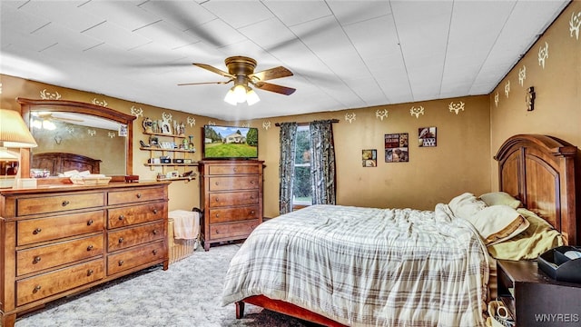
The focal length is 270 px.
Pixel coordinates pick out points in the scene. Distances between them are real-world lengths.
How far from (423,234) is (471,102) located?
2781 mm

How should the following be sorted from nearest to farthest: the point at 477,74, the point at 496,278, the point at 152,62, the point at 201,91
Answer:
the point at 496,278, the point at 152,62, the point at 477,74, the point at 201,91

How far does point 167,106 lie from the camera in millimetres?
4367

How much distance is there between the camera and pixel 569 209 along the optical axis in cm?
165

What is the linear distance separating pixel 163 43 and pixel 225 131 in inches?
119

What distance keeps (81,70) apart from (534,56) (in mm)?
4201

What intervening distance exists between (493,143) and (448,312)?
2.89 metres

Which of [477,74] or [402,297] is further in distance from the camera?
[477,74]

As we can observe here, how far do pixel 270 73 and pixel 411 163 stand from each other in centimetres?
297

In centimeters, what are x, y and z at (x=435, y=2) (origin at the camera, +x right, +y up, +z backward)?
(88, 98, -163)

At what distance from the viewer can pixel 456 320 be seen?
1.68 meters

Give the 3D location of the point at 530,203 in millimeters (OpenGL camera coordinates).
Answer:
(2023, -340, -2262)

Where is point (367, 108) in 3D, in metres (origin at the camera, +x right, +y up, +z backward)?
(1.30, 0.93, -4.55)

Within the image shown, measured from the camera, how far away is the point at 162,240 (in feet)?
11.5

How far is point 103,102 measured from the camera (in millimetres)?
3648

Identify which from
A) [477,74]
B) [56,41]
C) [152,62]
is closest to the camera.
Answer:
[56,41]

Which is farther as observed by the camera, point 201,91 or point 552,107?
point 201,91

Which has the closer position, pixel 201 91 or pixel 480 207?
pixel 480 207

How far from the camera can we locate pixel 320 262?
2.06m

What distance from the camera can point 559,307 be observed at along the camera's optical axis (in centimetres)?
134

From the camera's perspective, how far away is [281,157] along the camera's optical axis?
5184 mm

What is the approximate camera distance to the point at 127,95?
3686mm

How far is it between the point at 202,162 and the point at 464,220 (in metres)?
3.76
